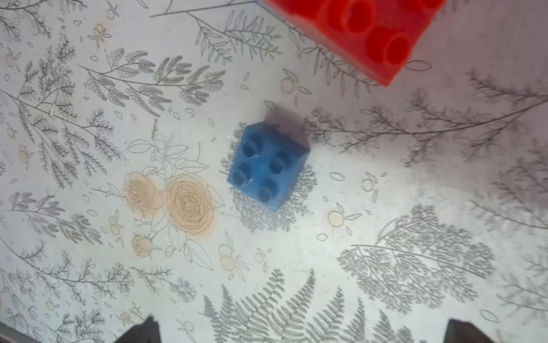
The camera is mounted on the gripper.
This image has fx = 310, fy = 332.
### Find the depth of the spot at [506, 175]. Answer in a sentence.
The spot at [506, 175] sits 12.6 centimeters from the camera.

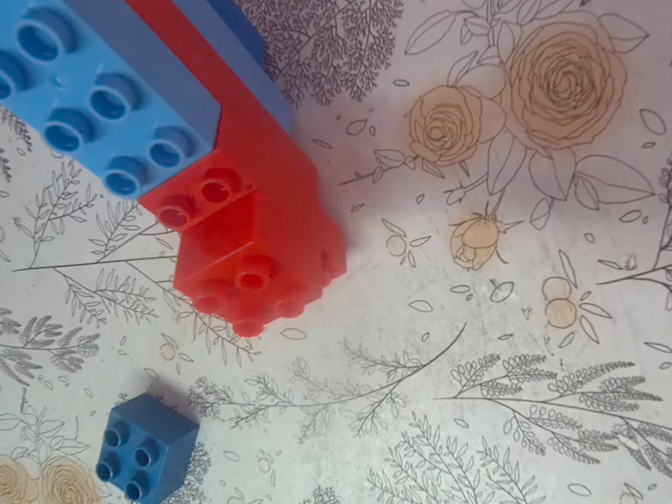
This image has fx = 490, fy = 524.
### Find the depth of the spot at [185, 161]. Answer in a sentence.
The spot at [185, 161] sits 12.5 centimeters from the camera.

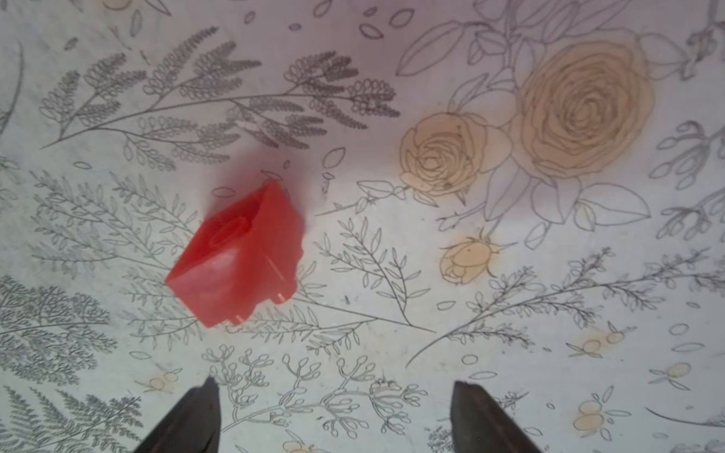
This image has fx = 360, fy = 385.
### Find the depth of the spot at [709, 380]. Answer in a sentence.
The spot at [709, 380] sits 16.8 centimeters from the camera.

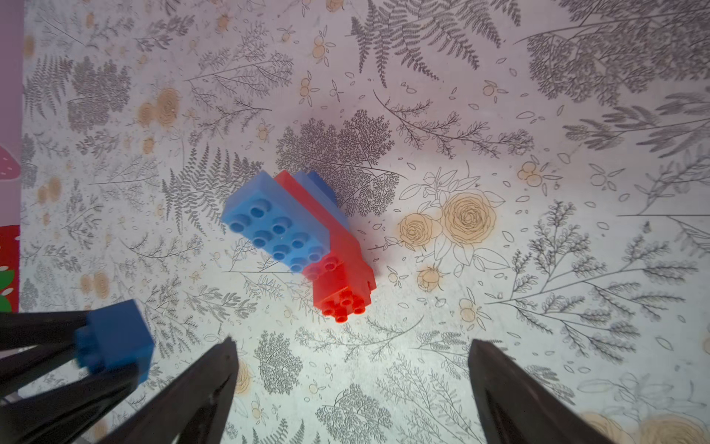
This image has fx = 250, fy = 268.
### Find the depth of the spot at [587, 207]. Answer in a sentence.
The spot at [587, 207] sits 17.0 centimeters from the camera.

